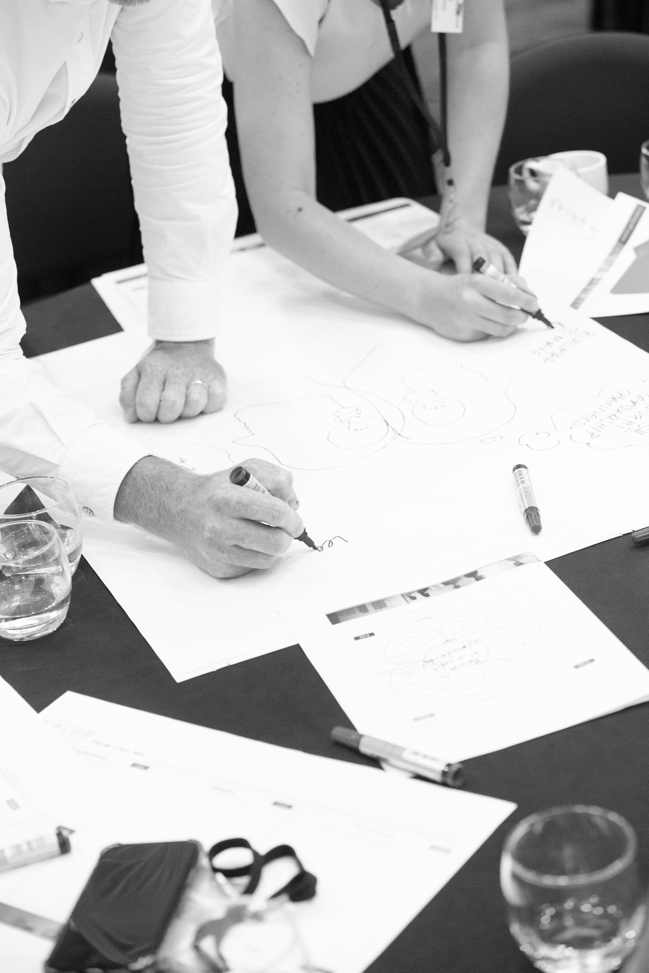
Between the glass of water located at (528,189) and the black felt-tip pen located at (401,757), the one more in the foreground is the black felt-tip pen.
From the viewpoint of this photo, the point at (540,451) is 5.3 ft away.
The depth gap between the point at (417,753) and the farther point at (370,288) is 2.3 ft.
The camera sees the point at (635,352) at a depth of 5.9 ft.
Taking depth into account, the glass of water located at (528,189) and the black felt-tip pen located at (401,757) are 3.6 ft apart.
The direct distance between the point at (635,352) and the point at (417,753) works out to 2.3 ft.
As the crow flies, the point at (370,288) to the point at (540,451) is 1.4 ft.
